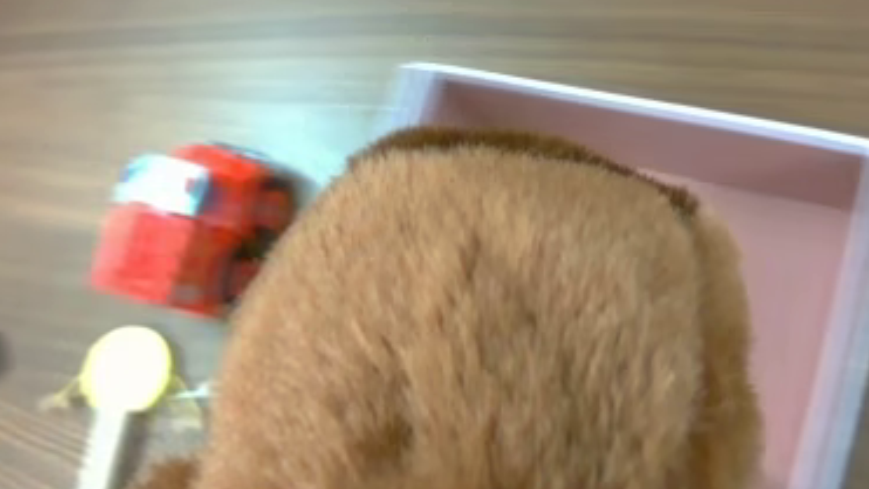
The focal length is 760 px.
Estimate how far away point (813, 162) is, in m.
0.29
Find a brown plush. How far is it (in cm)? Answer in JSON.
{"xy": [483, 403], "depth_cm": 8.4}
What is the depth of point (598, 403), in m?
0.08
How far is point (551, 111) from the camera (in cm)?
32.8
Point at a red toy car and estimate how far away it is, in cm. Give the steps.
Pixel: (202, 214)
Edges: (174, 307), (220, 145)
Size in the image = sqrt((220 - 174)^2 + (307 - 145)^2) = 168 px
Actual size ≈ 9.2 cm
Depth = focal length * actual size / size in the image = 760 * 9.2 / 168 = 41.6 cm
